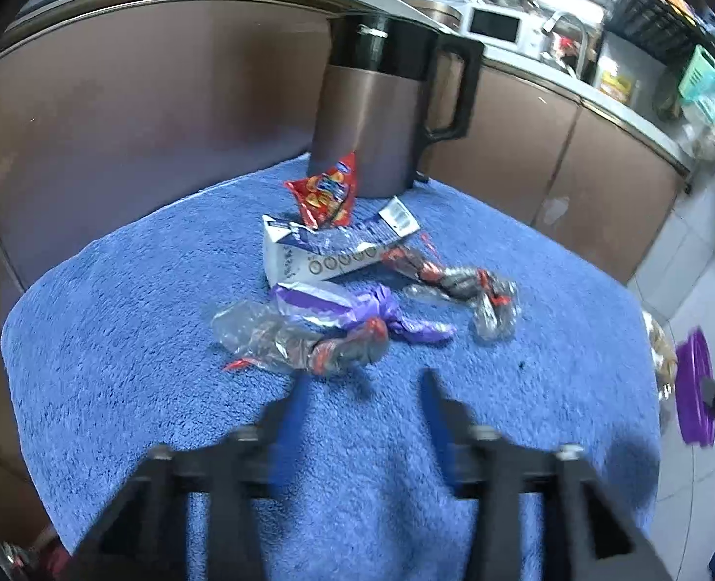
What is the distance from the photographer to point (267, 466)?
67 millimetres

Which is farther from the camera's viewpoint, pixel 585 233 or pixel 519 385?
pixel 585 233

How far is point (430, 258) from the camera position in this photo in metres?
0.288

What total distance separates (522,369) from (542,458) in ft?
0.508

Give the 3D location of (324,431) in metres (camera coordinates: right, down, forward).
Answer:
(-0.019, 0.079, 0.153)

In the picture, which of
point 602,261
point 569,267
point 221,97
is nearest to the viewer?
point 221,97

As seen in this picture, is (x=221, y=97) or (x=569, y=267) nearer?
(x=221, y=97)

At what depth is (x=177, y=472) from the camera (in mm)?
61

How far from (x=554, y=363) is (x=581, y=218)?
2.928ft

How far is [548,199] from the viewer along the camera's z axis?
837 mm

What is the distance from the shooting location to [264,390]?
16.6 cm

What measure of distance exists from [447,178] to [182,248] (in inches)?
39.35

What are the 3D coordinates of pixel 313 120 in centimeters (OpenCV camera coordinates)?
(-7.7, -29.4, 45.6)

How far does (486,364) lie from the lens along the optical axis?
0.657 ft

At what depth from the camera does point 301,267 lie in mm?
218

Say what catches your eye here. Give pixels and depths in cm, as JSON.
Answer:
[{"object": "blue towel", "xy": [125, 359], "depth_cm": 15.8}, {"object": "white carton", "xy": [320, 257], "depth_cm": 22.1}, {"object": "black handle", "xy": [468, 87], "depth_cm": 29.1}, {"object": "purple wrapper", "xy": [364, 310], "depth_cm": 17.9}, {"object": "red snack packet", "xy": [327, 196], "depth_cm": 27.5}]

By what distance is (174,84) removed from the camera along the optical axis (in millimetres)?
229

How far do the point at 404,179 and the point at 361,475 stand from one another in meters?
0.350
